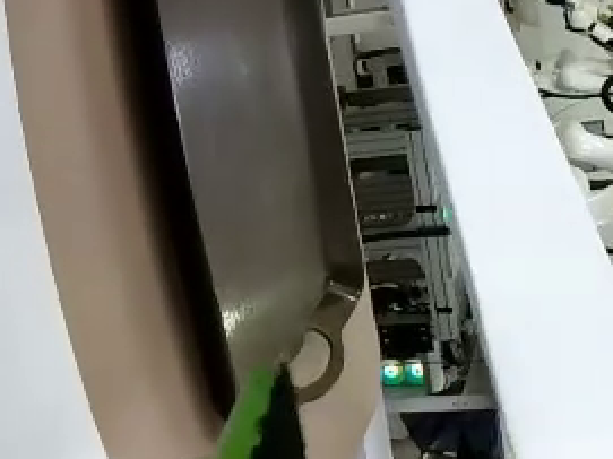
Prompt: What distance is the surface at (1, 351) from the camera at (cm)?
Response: 34.0 cm

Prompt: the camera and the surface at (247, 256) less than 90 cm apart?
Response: Yes

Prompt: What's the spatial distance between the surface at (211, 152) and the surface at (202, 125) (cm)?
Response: 2.0 cm

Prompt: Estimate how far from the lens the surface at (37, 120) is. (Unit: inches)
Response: 14.7 in

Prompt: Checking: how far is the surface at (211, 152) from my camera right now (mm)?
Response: 539 mm

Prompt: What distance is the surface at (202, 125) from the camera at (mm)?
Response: 529 mm

